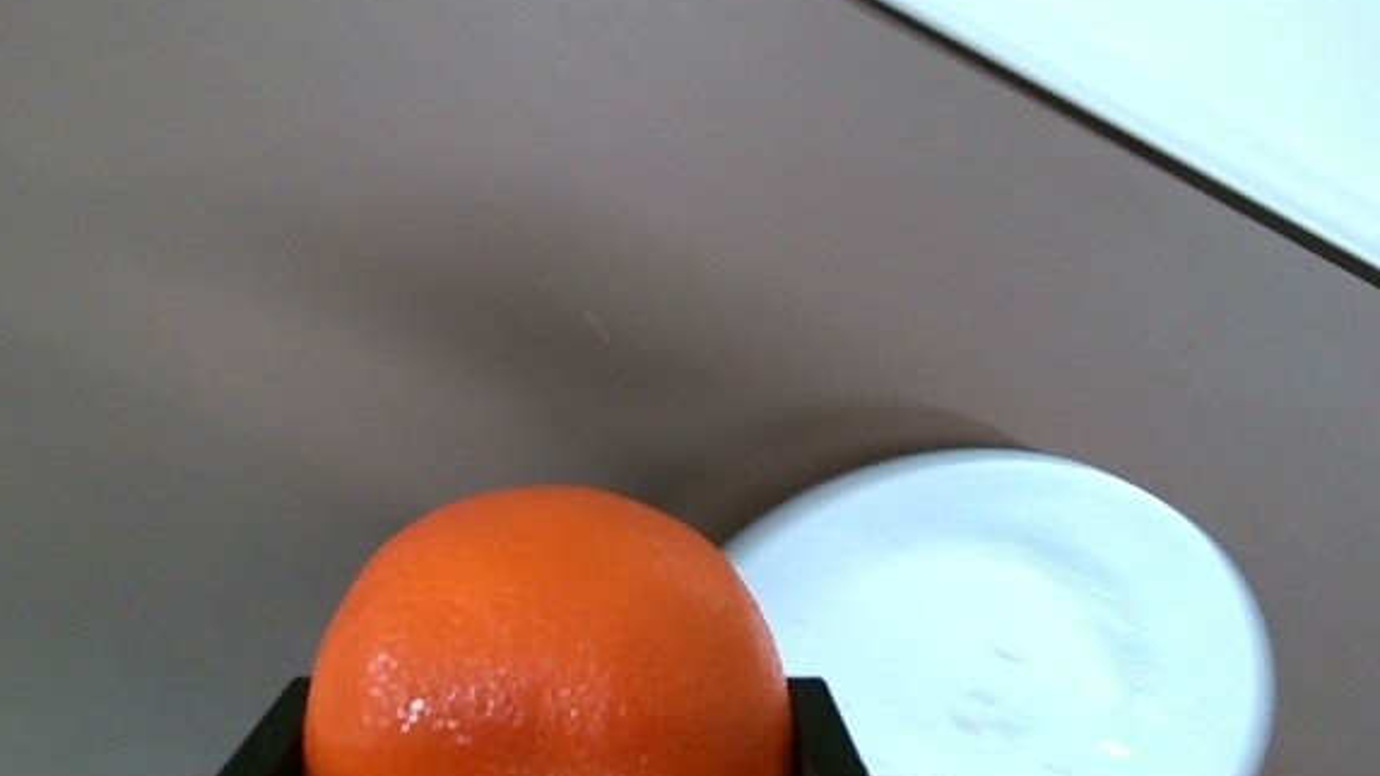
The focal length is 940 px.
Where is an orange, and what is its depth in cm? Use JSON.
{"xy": [547, 721], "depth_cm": 12.1}
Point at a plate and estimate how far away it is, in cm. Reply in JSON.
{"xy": [1039, 649], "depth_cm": 34.2}
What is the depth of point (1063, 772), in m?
0.358
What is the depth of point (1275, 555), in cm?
35.0
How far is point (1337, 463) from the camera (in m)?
0.340
